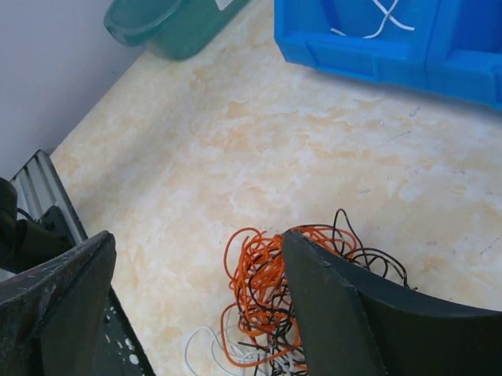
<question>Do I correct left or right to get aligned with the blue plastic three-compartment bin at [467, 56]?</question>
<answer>right</answer>
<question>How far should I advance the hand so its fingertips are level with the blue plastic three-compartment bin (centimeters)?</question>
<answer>12.6 cm</answer>
